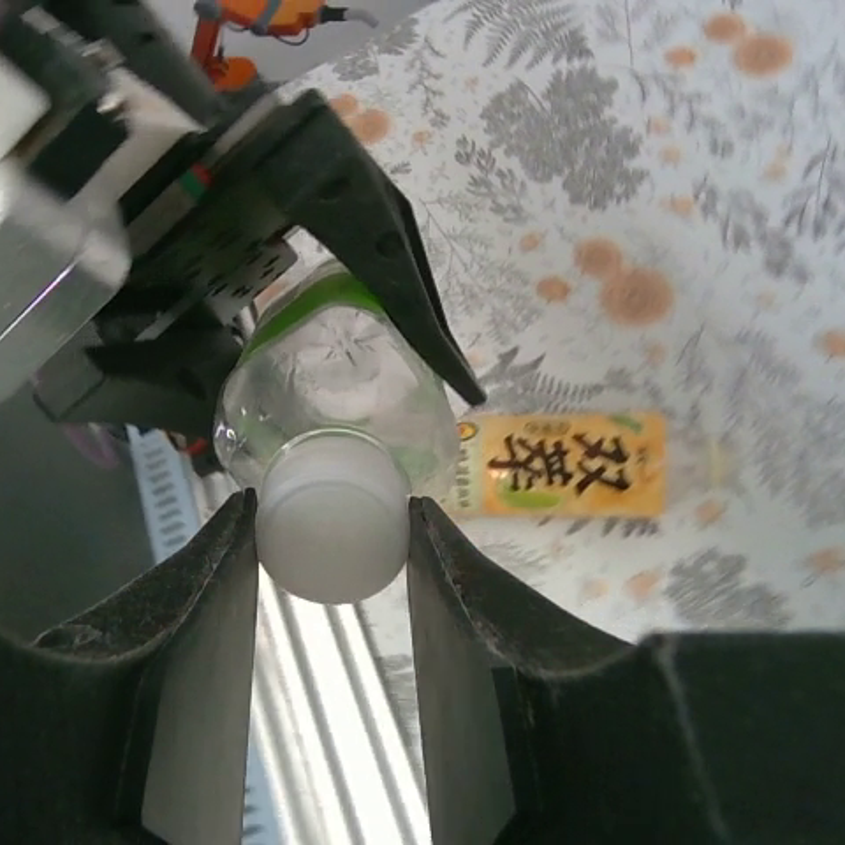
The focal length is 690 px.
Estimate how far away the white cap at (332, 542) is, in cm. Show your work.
Actual size ≈ 3.5 cm
Edge pixels: (332, 433), (332, 602)
Size in pixels = 602 − 433 = 169 px
Distance from the camera = focal length × actual size / size in pixels = 690 × 3.5 / 169 = 14.3 cm
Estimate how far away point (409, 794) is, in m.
0.41
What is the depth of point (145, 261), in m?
0.18
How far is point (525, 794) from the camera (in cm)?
6.2
